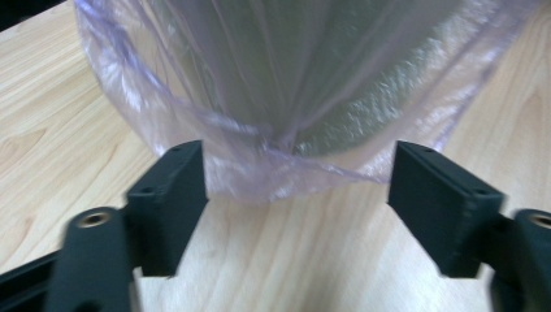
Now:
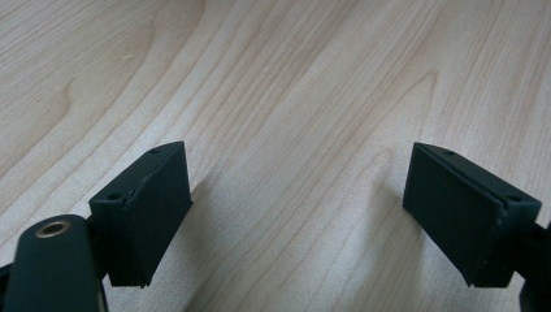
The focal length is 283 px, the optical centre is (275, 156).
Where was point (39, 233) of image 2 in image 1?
on the gripper
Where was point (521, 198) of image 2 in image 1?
on the gripper
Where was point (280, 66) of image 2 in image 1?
[348, 260]
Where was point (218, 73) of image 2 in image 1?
[293, 270]
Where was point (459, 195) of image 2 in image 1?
on the gripper
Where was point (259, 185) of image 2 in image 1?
out of view
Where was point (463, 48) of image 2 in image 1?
hidden
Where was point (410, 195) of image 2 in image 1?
on the gripper
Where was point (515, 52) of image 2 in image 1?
out of view
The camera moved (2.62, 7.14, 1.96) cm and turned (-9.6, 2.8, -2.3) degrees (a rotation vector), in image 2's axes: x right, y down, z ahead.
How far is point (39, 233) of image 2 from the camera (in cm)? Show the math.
Same point in image 1: it moves with the camera, so can't triangulate
Depth by eye ≈ 5.8 cm
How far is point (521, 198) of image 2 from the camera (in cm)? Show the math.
Same point in image 1: it moves with the camera, so can't triangulate
Depth by eye ≈ 6.1 cm
